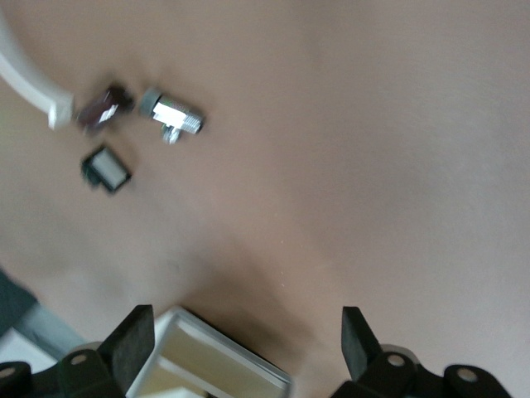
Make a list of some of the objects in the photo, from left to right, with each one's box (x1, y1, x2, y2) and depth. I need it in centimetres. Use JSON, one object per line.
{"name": "white curved plastic object", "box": [0, 10, 74, 129], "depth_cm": 32.2}
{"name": "dark brown object", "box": [77, 84, 135, 132], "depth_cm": 30.1}
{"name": "small black box", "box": [81, 145, 132, 194], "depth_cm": 36.5}

